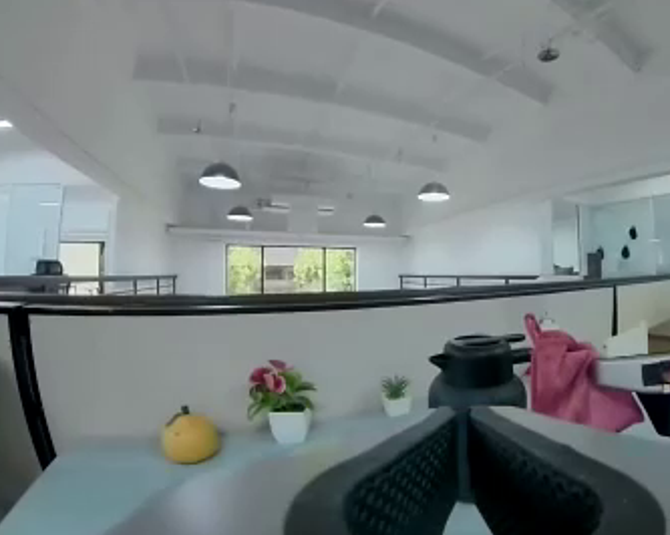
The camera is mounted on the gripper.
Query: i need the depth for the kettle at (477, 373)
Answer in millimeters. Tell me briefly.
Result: The estimated depth of the kettle at (477, 373) from the camera is 331 millimeters.
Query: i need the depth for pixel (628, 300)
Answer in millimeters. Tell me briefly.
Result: The estimated depth of pixel (628, 300) from the camera is 928 millimeters.
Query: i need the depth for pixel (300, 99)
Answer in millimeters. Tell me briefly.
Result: The estimated depth of pixel (300, 99) from the camera is 4111 millimeters.
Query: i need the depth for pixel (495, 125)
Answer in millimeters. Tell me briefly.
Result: The estimated depth of pixel (495, 125) from the camera is 4445 millimeters.
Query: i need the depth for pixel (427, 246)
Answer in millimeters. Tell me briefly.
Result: The estimated depth of pixel (427, 246) from the camera is 5832 millimeters.
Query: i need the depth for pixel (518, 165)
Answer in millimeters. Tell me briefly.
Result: The estimated depth of pixel (518, 165) from the camera is 4102 millimeters.
